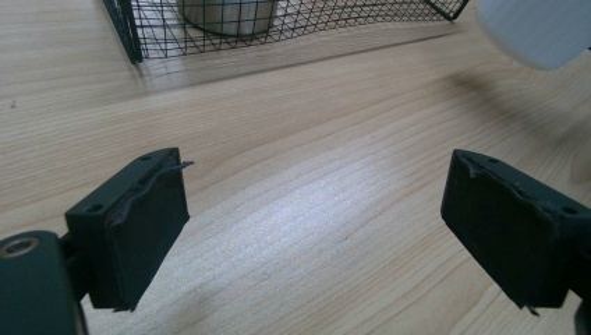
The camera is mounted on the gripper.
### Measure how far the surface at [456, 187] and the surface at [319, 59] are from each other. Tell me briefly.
About 20.0 cm.

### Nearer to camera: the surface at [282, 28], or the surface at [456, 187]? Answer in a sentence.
That's the surface at [456, 187].

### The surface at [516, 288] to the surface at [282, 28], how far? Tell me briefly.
roughly 26.4 cm

